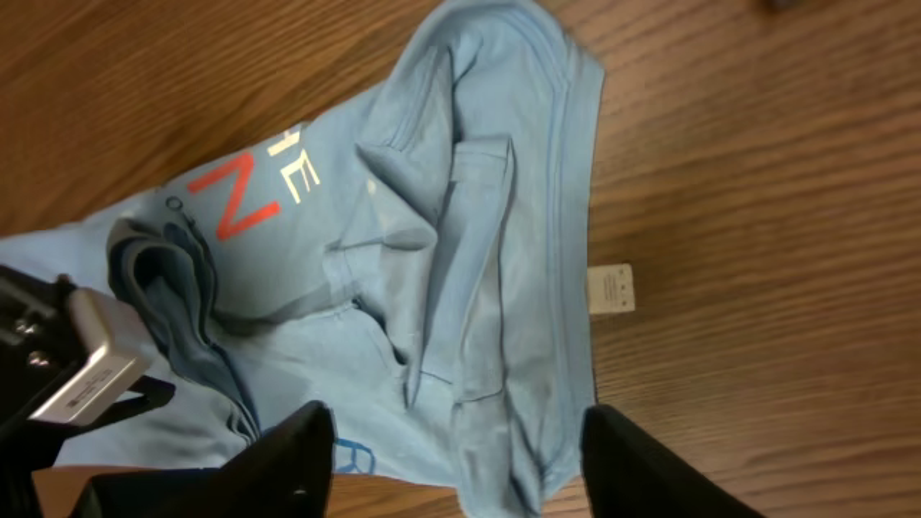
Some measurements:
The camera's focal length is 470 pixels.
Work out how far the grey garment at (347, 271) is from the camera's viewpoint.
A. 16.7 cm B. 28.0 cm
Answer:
B. 28.0 cm
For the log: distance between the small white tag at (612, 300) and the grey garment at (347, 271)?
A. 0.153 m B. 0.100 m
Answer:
A. 0.153 m
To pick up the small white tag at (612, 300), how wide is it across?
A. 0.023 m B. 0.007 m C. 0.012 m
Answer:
A. 0.023 m
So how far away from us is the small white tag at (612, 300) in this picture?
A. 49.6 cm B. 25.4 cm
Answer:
B. 25.4 cm
